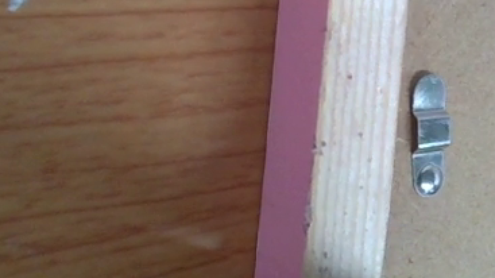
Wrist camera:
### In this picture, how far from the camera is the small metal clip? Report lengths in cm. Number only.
10.9

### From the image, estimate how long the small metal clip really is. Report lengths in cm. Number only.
2.5

